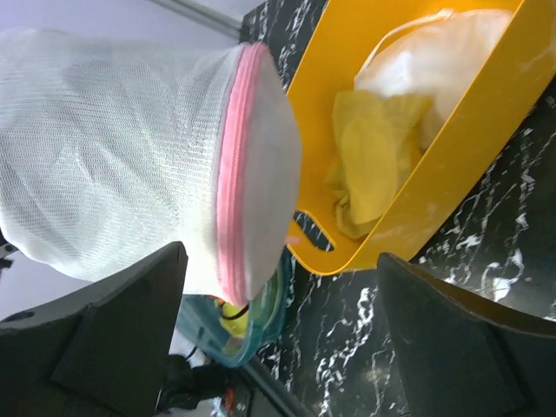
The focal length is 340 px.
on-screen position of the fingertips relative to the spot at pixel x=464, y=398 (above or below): Above
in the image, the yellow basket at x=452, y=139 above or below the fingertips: Above
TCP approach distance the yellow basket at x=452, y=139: 121 mm
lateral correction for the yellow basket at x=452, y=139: Right
